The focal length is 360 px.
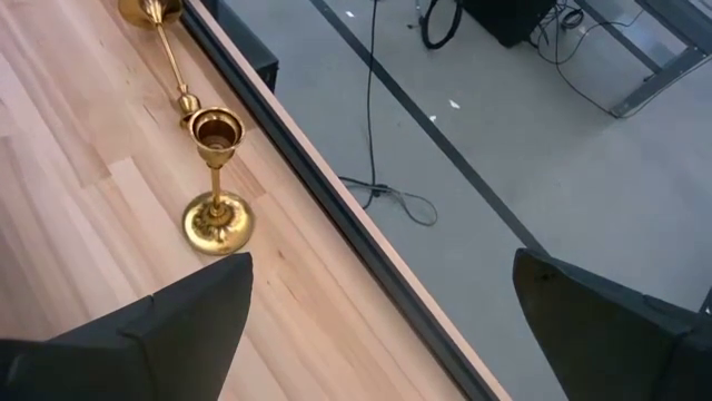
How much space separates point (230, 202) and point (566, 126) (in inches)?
84.20

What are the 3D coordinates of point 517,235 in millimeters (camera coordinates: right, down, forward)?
(719, 146, 1563)

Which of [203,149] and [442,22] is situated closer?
[203,149]

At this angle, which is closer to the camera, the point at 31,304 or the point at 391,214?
the point at 31,304

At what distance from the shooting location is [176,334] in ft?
0.219

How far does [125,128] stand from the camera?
0.372m

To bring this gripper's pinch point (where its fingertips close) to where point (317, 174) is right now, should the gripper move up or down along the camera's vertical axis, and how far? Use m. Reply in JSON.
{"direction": "up", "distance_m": 0.048}

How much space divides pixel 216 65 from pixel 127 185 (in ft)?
0.602

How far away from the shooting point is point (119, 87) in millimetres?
391

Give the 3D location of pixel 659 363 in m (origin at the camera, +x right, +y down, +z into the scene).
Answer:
(0.053, 0.028, 0.062)

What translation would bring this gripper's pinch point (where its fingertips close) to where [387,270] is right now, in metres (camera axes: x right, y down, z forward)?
(0.025, 0.051, 0.257)

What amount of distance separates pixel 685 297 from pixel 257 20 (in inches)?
95.41

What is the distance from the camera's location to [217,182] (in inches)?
10.97

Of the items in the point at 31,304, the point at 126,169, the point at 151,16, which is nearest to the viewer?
the point at 31,304

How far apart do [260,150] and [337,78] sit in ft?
4.494

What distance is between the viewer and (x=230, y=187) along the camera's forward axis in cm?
37.6

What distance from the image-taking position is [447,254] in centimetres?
142.4

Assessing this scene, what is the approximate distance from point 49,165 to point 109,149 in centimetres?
5.1

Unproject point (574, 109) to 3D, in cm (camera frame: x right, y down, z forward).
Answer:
(129.1, -53.8, 207.6)

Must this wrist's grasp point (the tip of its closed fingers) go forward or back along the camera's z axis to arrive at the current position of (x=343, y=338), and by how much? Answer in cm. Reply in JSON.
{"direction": "forward", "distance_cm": 23.1}

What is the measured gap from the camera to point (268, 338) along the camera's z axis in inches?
12.73

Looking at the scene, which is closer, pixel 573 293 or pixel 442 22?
pixel 573 293

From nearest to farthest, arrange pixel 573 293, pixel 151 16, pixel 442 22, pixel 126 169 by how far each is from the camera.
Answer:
pixel 573 293, pixel 126 169, pixel 151 16, pixel 442 22

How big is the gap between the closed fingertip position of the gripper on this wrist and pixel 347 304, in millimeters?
260

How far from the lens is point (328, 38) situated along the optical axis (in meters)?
1.778

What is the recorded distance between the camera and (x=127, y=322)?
6.3cm

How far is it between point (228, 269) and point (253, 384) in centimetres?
26.1
